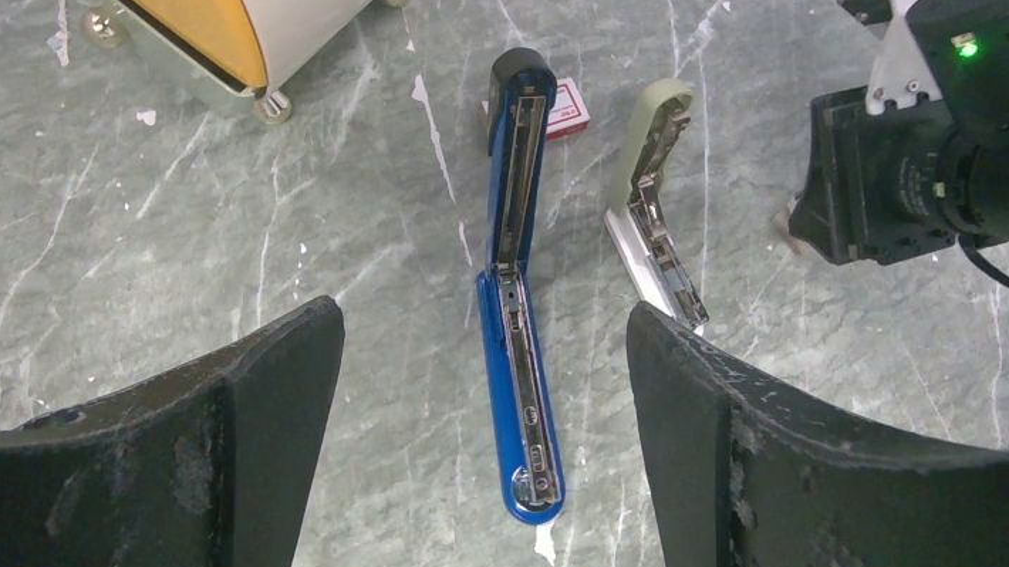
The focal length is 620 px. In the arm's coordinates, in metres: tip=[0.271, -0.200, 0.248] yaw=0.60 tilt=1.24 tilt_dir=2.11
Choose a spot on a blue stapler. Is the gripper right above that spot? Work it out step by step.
Blue stapler: at (523, 78)
Spot straight below the gripper: (431, 401)
Offset right in the image: about 0.027 m
Offset up in the image: about 0.128 m
Image right, in the arm's axes = (cos(yaw), sin(yaw)) = (cos(0.60), sin(0.60)) = (0.825, 0.565)
Image up, in the arm's axes = (-sin(yaw), cos(yaw)) = (-0.565, 0.825)
Move = offset right * image right + offset up * image up = 0.027 * (0.825, 0.565) + 0.128 * (-0.565, 0.825) = (-0.050, 0.121) m
Goal = tip + move = (0.271, -0.200) + (-0.050, 0.121) = (0.221, -0.079) m
Length of the move = sqrt((-0.050)^2 + 0.121^2) = 0.131 m
Lined up (within 0.02 m)? 0.131 >= 0.02, so no
